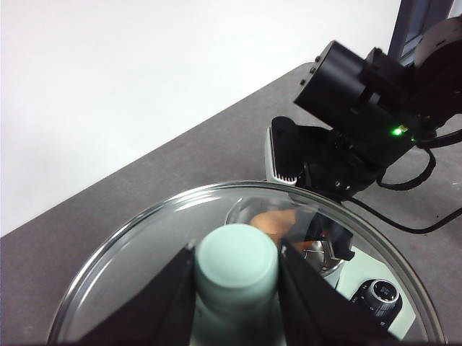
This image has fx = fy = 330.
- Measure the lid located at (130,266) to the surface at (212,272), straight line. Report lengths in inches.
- Around 3.0 inches.
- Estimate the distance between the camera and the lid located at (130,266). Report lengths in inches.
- Around 6.3 inches.
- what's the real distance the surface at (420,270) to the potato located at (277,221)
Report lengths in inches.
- Around 17.2 inches.
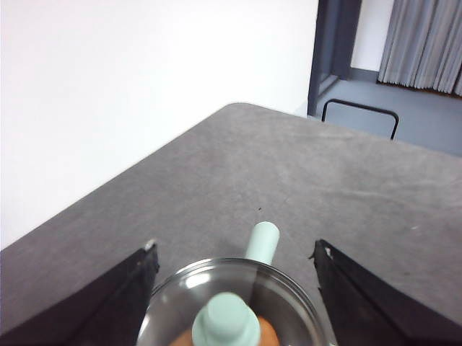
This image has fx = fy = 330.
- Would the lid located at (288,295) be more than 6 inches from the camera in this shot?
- Yes.
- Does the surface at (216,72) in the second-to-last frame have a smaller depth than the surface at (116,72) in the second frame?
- No.
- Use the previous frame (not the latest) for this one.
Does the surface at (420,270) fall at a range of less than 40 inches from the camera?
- Yes.
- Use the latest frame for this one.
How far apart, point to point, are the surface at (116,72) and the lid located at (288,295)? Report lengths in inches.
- Around 19.2 inches.
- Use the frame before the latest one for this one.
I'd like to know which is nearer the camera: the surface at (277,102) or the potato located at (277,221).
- The potato located at (277,221).
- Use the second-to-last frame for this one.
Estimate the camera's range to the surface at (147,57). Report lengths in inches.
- Around 24.7 inches.
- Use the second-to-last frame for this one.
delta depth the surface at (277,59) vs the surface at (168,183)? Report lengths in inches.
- Around 10.3 inches.
